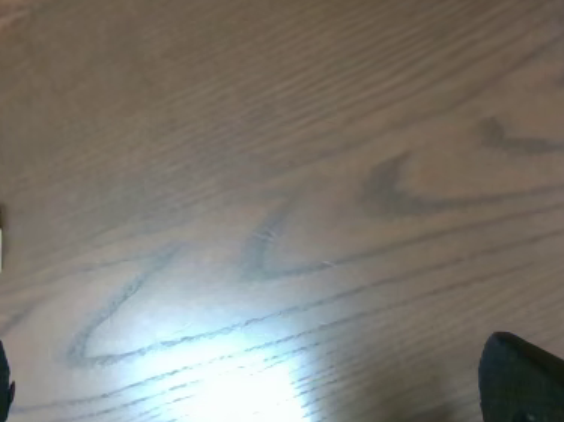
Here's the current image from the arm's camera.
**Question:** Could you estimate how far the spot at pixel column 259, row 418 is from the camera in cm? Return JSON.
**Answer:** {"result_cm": 33.7}

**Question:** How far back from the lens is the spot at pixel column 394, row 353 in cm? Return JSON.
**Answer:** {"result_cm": 33.1}

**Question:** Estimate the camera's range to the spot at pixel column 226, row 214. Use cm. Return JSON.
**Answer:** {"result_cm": 31.7}

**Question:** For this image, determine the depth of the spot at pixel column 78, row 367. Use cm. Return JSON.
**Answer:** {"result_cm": 33.2}

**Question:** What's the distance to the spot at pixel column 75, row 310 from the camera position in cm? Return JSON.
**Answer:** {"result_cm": 32.6}

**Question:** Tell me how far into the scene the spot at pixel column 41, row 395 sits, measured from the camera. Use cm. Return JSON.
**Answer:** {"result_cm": 33.5}

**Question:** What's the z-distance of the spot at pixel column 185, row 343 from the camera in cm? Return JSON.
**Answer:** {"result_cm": 33.0}

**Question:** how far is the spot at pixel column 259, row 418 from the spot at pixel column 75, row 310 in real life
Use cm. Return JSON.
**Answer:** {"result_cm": 14.6}

